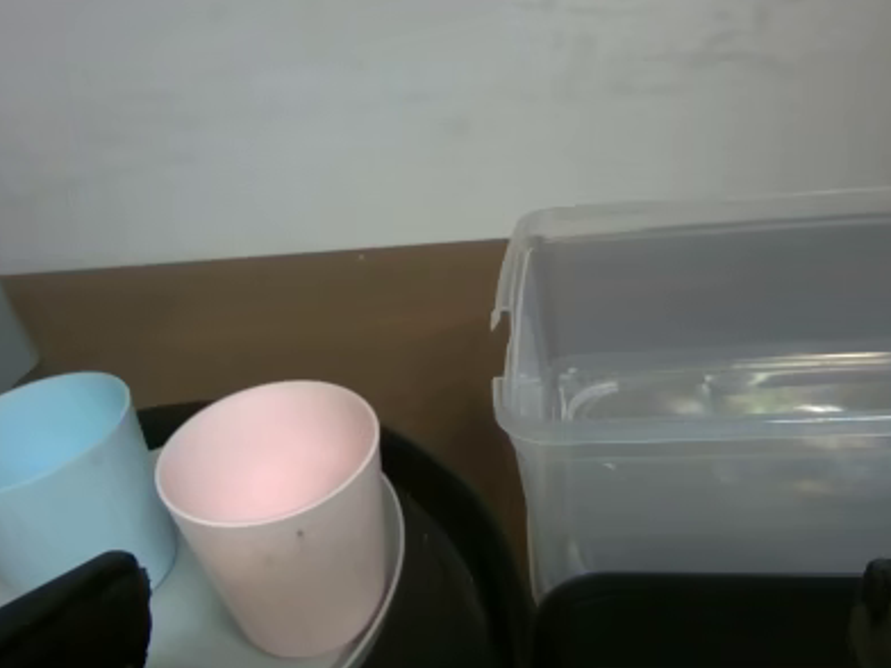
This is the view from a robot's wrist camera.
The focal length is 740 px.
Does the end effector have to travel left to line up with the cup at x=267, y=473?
yes
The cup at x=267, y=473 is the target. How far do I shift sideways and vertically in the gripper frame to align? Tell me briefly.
It's 3.5 in to the left and 4.0 in down.
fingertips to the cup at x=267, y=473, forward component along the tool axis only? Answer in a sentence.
Depth-wise, along the approach, the cup at x=267, y=473 lies in front of the fingers by 6.4 in.
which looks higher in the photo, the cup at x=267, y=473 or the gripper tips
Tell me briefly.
The cup at x=267, y=473 is higher in the photo.
